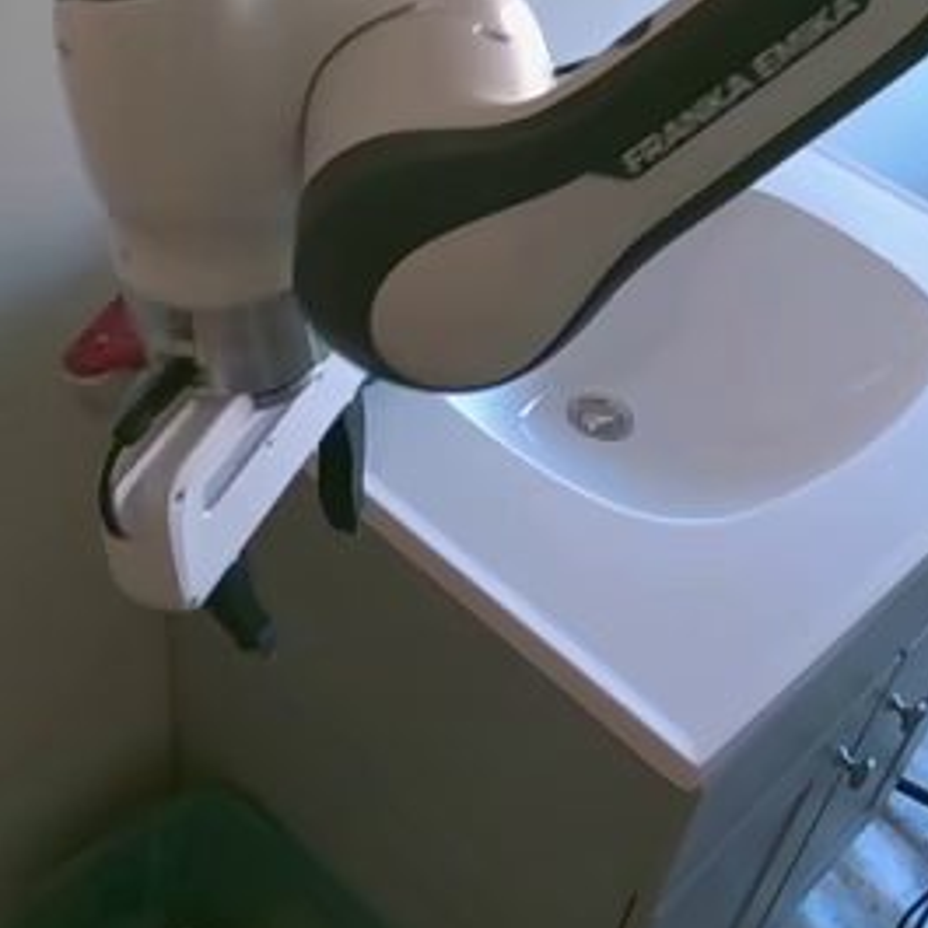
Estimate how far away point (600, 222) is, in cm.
44.1
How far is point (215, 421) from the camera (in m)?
0.566
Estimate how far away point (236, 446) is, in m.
0.591
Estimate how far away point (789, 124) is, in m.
0.440
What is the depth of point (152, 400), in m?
0.548
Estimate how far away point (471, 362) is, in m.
0.459
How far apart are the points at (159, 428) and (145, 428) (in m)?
0.013
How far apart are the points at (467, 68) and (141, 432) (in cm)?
19.1
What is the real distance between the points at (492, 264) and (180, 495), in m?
0.189
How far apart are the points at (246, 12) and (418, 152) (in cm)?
8.7
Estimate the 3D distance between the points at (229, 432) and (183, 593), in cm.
7.0
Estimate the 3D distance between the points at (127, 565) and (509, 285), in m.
0.232
